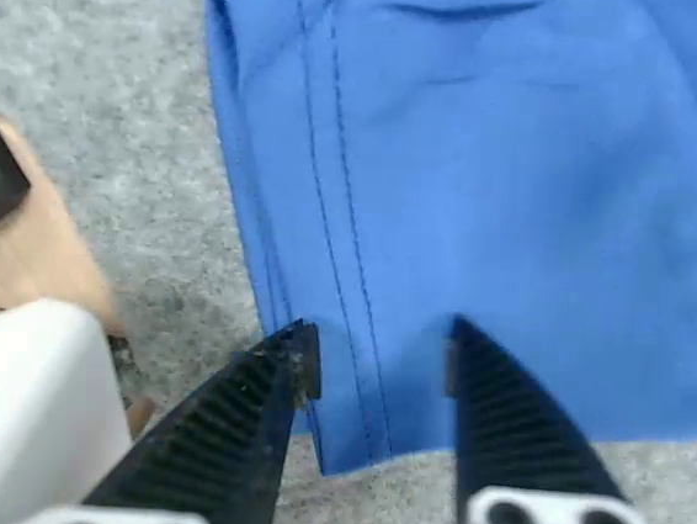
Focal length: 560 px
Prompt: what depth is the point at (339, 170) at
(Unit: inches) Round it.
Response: 5 in

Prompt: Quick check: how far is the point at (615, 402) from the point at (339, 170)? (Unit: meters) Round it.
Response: 0.09 m

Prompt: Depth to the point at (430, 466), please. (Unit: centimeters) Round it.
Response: 16 cm

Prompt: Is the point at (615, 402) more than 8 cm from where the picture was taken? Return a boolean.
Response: true

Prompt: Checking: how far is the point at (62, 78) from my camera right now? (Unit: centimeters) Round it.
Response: 11 cm

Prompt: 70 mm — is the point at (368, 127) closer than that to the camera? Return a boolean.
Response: false

